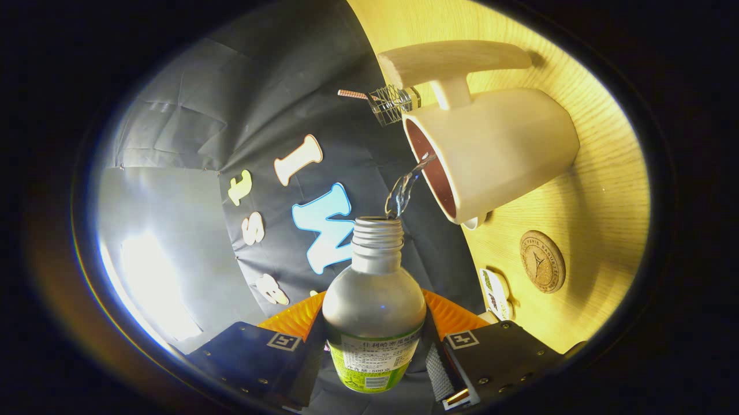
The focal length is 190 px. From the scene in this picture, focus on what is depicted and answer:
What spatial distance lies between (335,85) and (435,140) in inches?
36.10

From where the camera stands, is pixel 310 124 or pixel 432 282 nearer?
pixel 432 282

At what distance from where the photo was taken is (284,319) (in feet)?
0.282

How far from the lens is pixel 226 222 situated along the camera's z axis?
110.6 cm

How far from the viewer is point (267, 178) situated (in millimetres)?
903

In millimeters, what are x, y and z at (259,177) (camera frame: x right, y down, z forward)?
(-666, -246, 929)

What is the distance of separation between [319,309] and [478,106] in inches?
6.51

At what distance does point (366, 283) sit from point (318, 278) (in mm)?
796

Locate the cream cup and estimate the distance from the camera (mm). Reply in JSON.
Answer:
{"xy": [497, 153], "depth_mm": 74}

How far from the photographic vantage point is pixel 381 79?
654 mm

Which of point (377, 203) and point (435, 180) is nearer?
point (435, 180)

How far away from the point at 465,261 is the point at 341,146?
712 mm

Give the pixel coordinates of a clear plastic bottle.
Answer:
(373,305)

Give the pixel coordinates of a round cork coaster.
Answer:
(542,261)

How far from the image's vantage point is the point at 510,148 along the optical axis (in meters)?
0.072

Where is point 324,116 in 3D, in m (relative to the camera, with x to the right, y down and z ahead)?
(-0.243, -0.544, 0.775)

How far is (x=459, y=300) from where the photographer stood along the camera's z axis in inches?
23.78

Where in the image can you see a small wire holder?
[392, 103]

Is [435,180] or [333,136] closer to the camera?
[435,180]

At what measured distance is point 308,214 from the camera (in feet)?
2.628

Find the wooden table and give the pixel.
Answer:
[600,191]

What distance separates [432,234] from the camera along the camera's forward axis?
635 mm
